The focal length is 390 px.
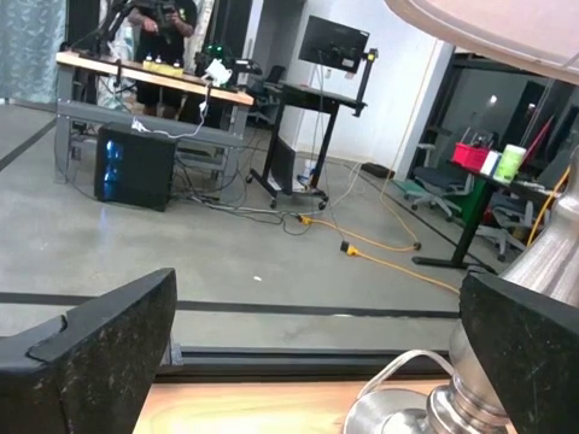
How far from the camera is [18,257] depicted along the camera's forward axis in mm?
1715

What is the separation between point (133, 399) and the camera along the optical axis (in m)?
0.083

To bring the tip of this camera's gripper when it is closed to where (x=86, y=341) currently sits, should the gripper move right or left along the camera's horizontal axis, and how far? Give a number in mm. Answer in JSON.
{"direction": "left", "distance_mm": 43}

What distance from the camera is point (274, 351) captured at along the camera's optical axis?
32.8cm

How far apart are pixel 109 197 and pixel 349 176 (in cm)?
274.3

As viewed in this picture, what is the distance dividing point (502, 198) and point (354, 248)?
172.3cm

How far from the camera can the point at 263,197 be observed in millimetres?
3301

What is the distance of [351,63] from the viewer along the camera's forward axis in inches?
106.26

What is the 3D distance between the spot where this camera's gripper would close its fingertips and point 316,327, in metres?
1.743

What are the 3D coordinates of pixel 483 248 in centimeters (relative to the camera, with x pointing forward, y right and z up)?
(341.3, 168.7, -28.0)

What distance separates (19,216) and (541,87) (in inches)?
155.11

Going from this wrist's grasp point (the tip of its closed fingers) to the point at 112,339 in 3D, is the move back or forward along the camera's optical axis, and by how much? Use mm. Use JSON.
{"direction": "back", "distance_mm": 36}

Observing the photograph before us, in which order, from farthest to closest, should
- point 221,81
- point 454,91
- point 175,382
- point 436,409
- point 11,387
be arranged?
point 454,91, point 221,81, point 175,382, point 436,409, point 11,387

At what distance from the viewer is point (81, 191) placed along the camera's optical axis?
2.513 m

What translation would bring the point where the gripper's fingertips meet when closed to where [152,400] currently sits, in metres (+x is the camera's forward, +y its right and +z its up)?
(0.160, -0.104, -0.109)

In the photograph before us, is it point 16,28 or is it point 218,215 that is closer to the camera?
point 218,215

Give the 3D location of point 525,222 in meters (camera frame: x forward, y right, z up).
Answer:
(3.371, 2.030, -0.048)

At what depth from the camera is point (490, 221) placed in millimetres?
3675

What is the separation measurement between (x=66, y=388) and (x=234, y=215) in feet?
8.973

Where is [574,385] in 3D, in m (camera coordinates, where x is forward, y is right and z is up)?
(0.069, 0.050, -0.030)

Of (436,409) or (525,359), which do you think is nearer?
(525,359)

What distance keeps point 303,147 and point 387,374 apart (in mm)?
3635

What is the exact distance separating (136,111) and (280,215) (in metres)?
1.253

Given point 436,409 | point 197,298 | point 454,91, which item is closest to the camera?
point 436,409

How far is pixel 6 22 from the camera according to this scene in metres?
3.403

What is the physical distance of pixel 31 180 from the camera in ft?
8.137

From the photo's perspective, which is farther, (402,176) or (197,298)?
(402,176)
